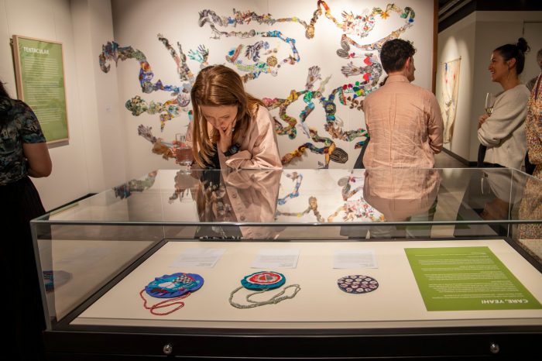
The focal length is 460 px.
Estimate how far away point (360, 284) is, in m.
1.57
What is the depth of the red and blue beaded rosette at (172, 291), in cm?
158.3
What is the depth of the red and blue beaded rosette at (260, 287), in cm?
156.3
